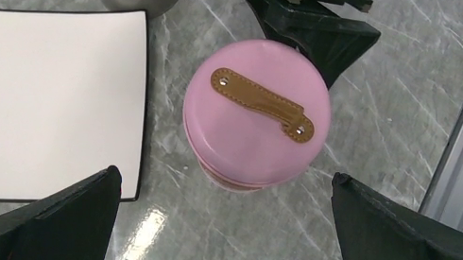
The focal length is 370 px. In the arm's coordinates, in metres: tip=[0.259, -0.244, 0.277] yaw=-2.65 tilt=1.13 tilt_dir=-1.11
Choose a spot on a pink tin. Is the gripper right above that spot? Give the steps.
Pink tin: pixel (256, 100)
Spot straight below the gripper: (219, 210)
Offset right in the image ≈ 0.022 m
Offset up in the image ≈ 0.066 m
Image right, in the arm's axes = (cos(yaw), sin(yaw)) = (cos(-2.65), sin(-2.65)) = (-0.882, -0.472)
Image up, in the arm's axes = (-sin(yaw), cos(yaw)) = (0.472, -0.882)
Move = offset right · image right + offset up · image up = 0.022 · (-0.882, -0.472) + 0.066 · (0.472, -0.882) = (0.012, -0.069) m
Target = tip + move = (0.259, -0.244) + (0.012, -0.069) = (0.271, -0.313) m
Length of the move = √(0.012² + (-0.069)²) = 0.070 m
Lined up (within 0.02 m)? 0.070 ≥ 0.02, so no
